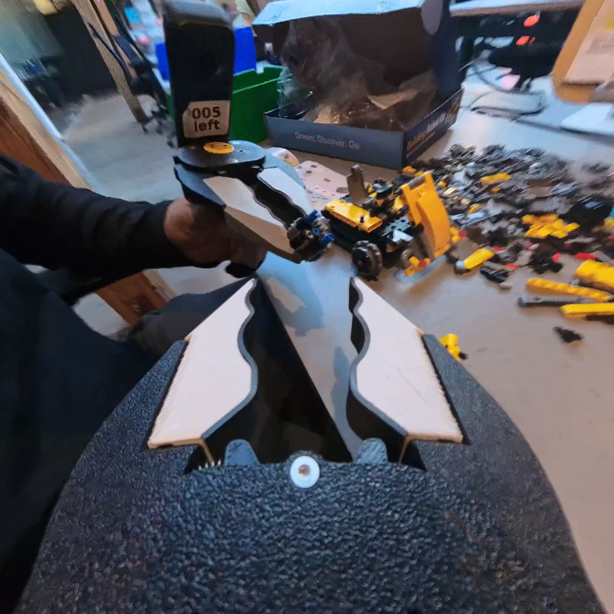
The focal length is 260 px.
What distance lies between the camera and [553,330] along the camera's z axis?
21.6 centimetres

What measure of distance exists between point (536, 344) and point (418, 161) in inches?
13.84

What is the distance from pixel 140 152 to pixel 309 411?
3922mm

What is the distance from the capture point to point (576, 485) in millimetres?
152

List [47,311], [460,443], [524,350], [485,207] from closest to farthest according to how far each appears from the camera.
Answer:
[460,443] → [524,350] → [47,311] → [485,207]

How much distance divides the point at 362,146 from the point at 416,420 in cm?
49.3

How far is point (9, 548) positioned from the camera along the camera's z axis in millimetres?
136

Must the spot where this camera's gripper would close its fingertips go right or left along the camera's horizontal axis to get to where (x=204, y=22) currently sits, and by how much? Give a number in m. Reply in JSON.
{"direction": "left", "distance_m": 0.065}

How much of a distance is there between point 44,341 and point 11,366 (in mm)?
35

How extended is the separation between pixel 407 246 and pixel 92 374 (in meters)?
0.315

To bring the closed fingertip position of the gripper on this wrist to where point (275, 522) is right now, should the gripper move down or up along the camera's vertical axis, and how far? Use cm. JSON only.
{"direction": "down", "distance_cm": 5.1}

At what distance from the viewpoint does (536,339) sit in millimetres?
213

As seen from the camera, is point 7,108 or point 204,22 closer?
point 204,22

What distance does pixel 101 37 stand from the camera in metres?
3.173

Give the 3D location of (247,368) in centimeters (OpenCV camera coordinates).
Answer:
(-1.9, 1.9, 8.0)

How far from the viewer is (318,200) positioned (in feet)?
1.309

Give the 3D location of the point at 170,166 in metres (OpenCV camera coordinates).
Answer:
(-1.380, -1.416, 2.601)

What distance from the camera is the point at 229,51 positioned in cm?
18.3

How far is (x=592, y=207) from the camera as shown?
0.891 feet

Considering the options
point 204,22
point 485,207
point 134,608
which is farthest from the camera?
point 485,207

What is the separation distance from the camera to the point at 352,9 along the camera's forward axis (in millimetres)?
349

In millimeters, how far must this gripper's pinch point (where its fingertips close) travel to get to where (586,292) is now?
256

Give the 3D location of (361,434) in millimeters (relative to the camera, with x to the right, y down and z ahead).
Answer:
(16, 37, 75)

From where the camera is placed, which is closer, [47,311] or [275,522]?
[275,522]

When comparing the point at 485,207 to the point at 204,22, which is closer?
the point at 204,22

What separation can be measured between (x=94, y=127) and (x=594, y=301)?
19.280 feet

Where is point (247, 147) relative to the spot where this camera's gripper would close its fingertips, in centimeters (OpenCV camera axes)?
(-5.3, -13.2, 8.2)
